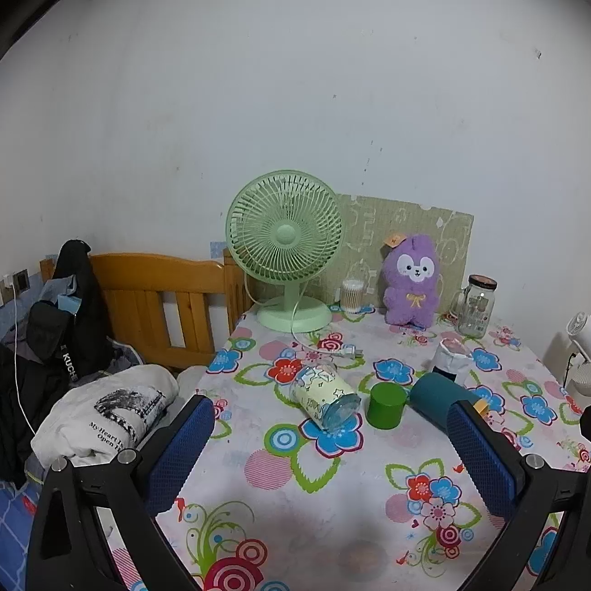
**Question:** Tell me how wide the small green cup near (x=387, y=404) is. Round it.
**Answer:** roughly 5 centimetres

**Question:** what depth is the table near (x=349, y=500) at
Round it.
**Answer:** That's 25 centimetres.

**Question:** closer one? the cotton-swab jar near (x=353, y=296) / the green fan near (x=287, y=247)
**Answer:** That would be the green fan.

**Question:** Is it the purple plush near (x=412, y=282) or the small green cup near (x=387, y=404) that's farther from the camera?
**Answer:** The purple plush is the farther one.

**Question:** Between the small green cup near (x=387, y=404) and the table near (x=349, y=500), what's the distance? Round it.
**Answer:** Around 13 centimetres.

